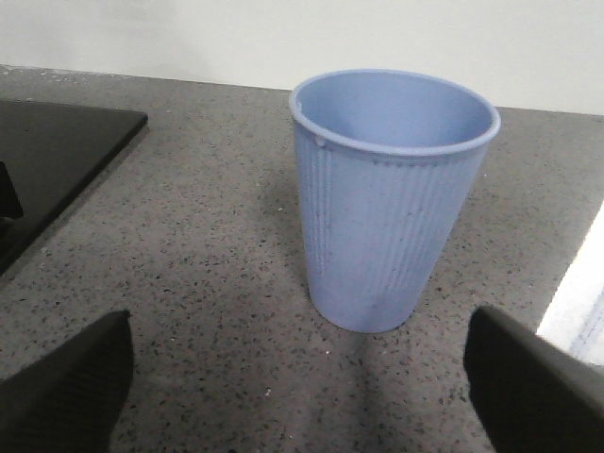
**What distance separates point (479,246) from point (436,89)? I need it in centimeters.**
12.8

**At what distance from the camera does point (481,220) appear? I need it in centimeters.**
30.9

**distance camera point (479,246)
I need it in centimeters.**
28.6

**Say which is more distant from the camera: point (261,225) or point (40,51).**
point (40,51)

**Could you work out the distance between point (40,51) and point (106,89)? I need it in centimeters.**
10.1

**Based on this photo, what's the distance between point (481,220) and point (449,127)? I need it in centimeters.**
13.9

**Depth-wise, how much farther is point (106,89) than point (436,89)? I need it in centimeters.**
26.1

